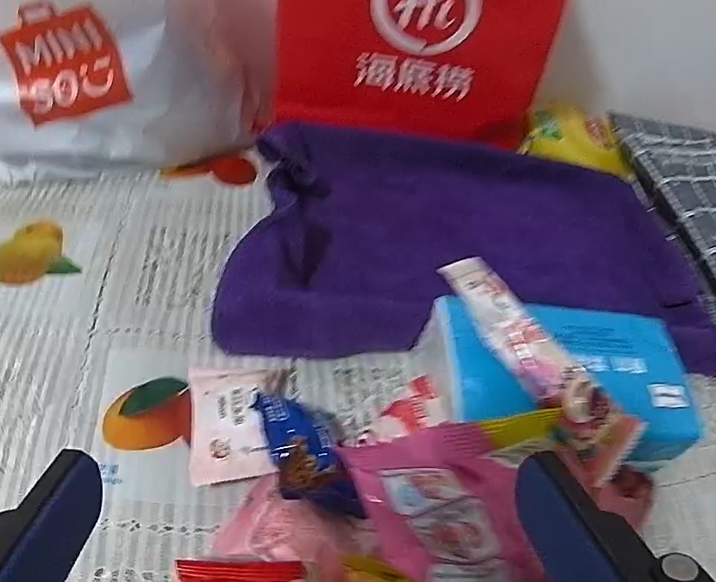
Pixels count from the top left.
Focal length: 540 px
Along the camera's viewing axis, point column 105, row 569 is 0.203 m out.
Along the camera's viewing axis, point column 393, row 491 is 0.166 m out.
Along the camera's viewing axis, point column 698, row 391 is 0.344 m out.
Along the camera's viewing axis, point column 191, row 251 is 0.358 m out.
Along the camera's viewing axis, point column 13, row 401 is 0.252 m out.
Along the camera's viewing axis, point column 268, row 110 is 0.485 m out.
